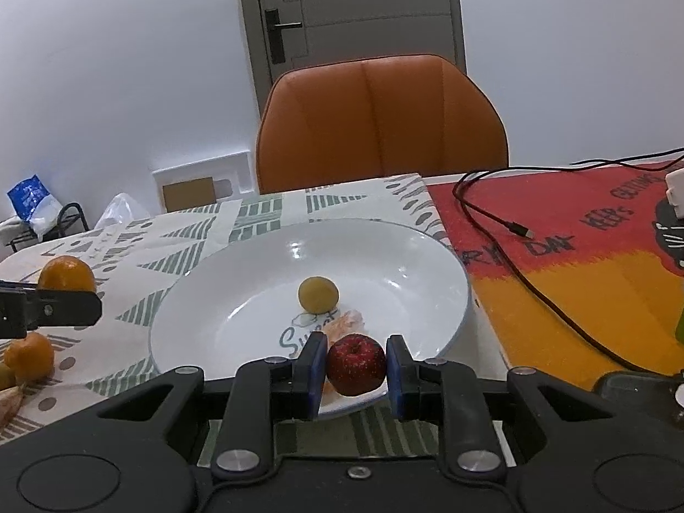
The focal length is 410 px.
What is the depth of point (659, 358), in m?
0.21
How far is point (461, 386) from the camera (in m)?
0.08
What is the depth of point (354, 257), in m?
0.33
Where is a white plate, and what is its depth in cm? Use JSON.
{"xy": [232, 312], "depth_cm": 29.7}
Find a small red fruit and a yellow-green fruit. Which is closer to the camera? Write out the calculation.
Small red fruit: at (354, 358), depth: about 12.0 cm
Yellow-green fruit: at (318, 294), depth: about 28.3 cm
Comparison: 12.0 < 28.3
Closer to the camera: small red fruit
